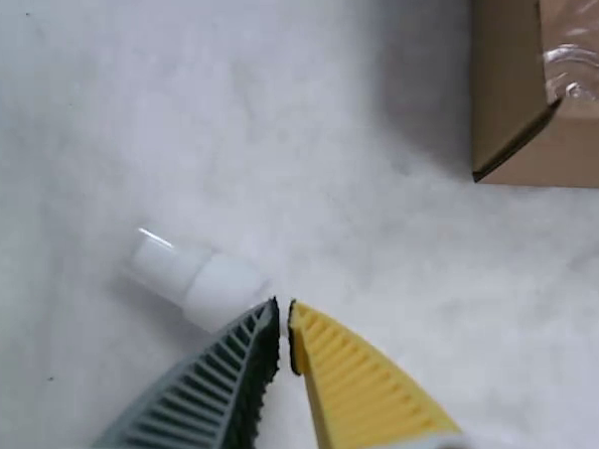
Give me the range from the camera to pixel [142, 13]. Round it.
Approximately 18 centimetres
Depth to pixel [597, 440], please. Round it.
Approximately 14 centimetres
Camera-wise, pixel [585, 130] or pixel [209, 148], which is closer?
Pixel [585, 130]
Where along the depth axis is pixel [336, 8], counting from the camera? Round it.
Approximately 17 centimetres
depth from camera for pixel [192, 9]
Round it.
Approximately 18 centimetres
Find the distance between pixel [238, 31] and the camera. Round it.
Approximately 17 centimetres
